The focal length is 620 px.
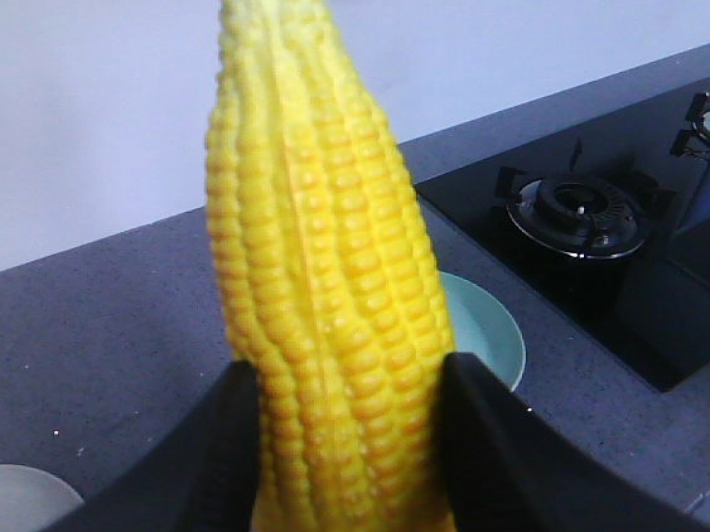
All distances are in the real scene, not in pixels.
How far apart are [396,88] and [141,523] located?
821mm

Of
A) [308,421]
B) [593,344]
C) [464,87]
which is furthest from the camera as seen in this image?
[464,87]

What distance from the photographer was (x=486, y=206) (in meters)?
0.797

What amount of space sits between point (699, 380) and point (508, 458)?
627mm

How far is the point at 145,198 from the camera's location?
71.4cm

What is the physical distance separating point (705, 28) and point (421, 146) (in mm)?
709

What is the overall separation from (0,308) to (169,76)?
29.4 cm

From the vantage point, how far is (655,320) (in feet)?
2.191

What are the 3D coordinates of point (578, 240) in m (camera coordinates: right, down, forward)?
(0.266, -0.031, 0.743)

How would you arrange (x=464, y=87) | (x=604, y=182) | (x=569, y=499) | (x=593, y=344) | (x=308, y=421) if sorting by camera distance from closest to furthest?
(x=569, y=499), (x=308, y=421), (x=593, y=344), (x=604, y=182), (x=464, y=87)

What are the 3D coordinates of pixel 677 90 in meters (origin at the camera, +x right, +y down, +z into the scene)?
(0.553, -0.302, 1.064)

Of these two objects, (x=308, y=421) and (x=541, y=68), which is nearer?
(x=308, y=421)

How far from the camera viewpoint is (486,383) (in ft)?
0.341

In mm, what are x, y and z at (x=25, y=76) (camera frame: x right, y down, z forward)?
(-306, -177, 569)

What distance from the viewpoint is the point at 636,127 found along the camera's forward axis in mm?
963

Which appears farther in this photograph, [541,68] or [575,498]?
[541,68]

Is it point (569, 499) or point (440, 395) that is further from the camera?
point (440, 395)

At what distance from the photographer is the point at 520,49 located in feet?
3.064

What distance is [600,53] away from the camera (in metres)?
1.051

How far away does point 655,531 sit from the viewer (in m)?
0.065

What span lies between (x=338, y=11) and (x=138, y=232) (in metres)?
0.349

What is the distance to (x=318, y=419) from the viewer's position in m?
0.108

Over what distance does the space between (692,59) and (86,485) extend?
121.4 cm
